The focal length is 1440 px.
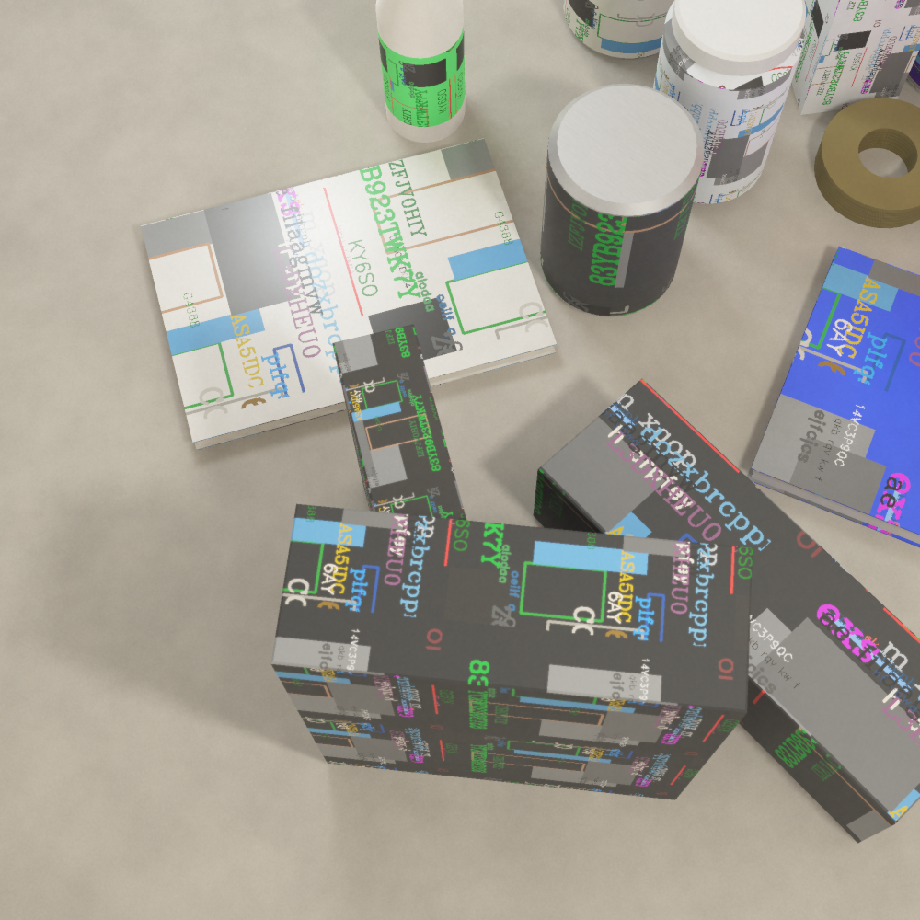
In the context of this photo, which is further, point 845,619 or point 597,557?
point 845,619

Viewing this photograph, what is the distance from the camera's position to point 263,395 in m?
0.746

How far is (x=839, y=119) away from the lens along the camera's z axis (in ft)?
2.604

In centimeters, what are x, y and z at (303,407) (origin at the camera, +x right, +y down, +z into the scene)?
(-8.1, -2.7, 74.3)

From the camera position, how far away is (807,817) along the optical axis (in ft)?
2.211

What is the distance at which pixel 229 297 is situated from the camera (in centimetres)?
76.7

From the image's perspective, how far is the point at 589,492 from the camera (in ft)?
2.178

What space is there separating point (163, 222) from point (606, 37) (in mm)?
269

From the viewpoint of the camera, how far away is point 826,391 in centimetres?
73.7

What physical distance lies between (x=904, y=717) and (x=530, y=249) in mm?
319

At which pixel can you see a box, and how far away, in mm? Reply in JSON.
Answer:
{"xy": [802, 605], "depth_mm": 643}

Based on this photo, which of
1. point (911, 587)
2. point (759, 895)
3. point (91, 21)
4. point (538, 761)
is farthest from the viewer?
point (91, 21)

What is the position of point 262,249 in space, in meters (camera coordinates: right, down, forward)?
(-0.106, -0.113, 0.778)

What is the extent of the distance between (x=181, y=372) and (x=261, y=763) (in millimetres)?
207

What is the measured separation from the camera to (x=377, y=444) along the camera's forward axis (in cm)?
57.9

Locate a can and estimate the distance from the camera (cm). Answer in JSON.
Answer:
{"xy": [618, 198], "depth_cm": 67.2}

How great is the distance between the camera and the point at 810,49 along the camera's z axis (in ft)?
2.572

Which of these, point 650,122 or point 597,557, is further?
point 650,122

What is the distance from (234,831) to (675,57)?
42.5cm
